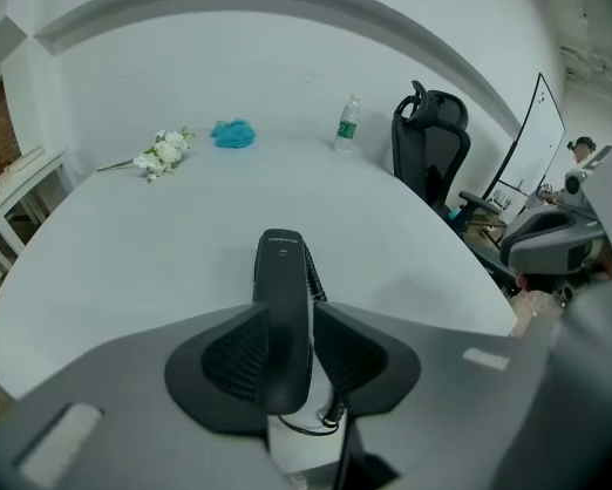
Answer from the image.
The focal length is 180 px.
> The spot at pixel column 354, row 183 farther than the spot at pixel column 192, row 194 by in inches? Leave out the unit.
6.0
> what is the distance from camera to the spot at pixel column 233, row 79 minus the distance to the spot at pixel column 203, row 215
Answer in inches. Leave out the unit.
12.0
> the spot at pixel column 446, row 148 further from lens than the spot at pixel column 276, row 62
yes
